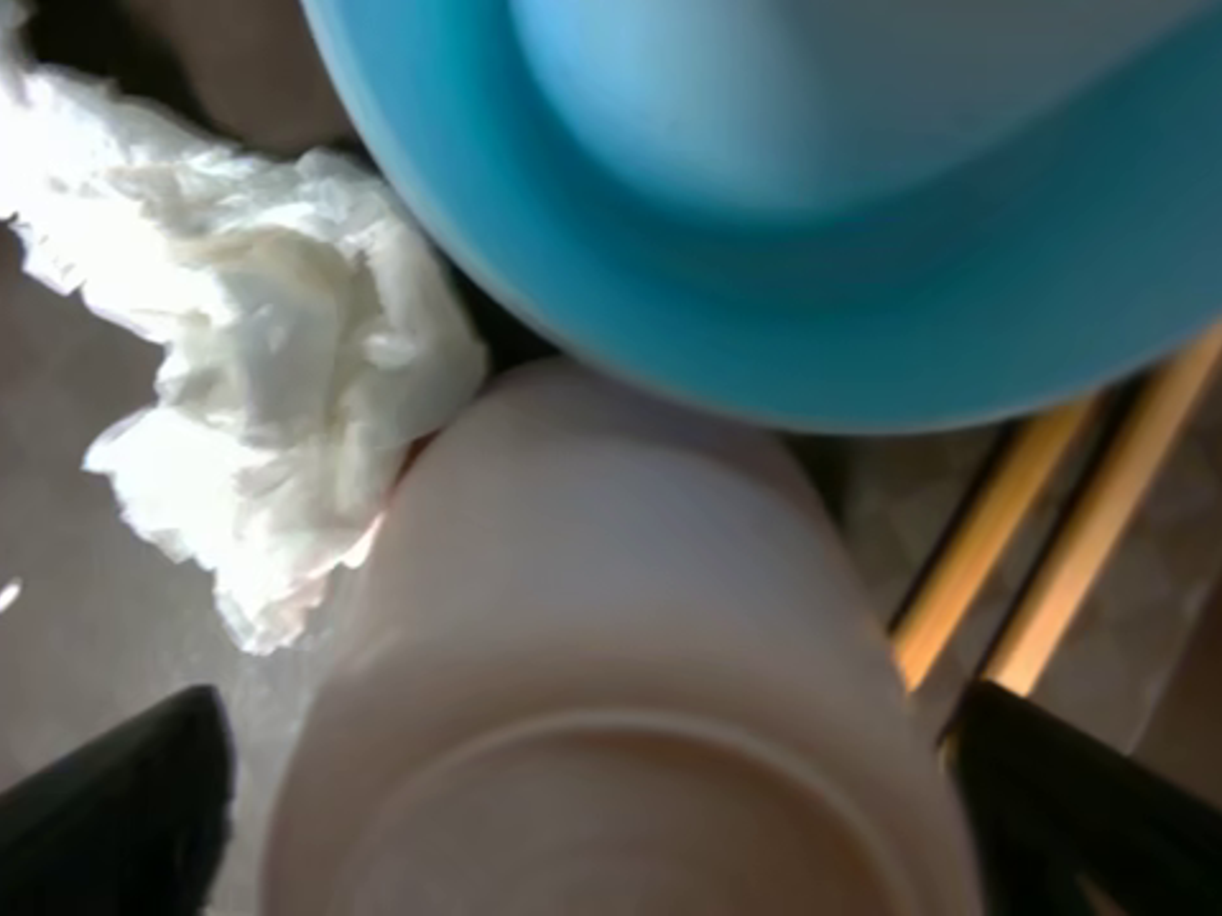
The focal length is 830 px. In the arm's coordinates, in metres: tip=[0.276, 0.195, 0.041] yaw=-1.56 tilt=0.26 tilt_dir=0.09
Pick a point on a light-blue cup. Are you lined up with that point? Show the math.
Light-blue cup: at (1195, 162)
Where the gripper would land: (578, 607)
Offset right in the picture ≈ 0.077 m
Offset up in the picture ≈ 0.070 m
Picture right, in the arm's axes = (cos(yaw), sin(yaw)) = (cos(-1.56), sin(-1.56)) = (0.011, -1.000)
Picture up, in the arm's axes = (-sin(yaw), cos(yaw)) = (1.000, 0.011)
Move = offset right × picture right + offset up × picture up = 0.077 × (0.011, -1.000) + 0.070 × (1.000, 0.011) = (0.071, -0.076) m
Target = tip + move = (0.276, 0.195) + (0.071, -0.076) = (0.347, 0.119) m
Distance to move = √(0.071² + (-0.076)²) = 0.104 m
Lined up (within 0.02 m)? 0.104 ≥ 0.02, so no
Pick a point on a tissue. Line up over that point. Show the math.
Tissue: at (253, 256)
Where the gripper would land: (578, 607)
Offset right in the picture ≈ -0.044 m
Offset up in the picture ≈ 0.057 m
Picture right, in the arm's axes = (cos(yaw), sin(yaw)) = (cos(-1.56), sin(-1.56)) = (0.011, -1.000)
Picture up, in the arm's axes = (-sin(yaw), cos(yaw)) = (1.000, 0.011)
Move = offset right × picture right + offset up × picture up = -0.044 × (0.011, -1.000) + 0.057 × (1.000, 0.011) = (0.057, 0.045) m
Target = tip + move = (0.276, 0.195) + (0.057, 0.045) = (0.333, 0.240) m
Distance to move = √(0.057² + 0.045²) = 0.073 m
Already lined up (within 0.02 m)? 0.073 ≥ 0.02, so no
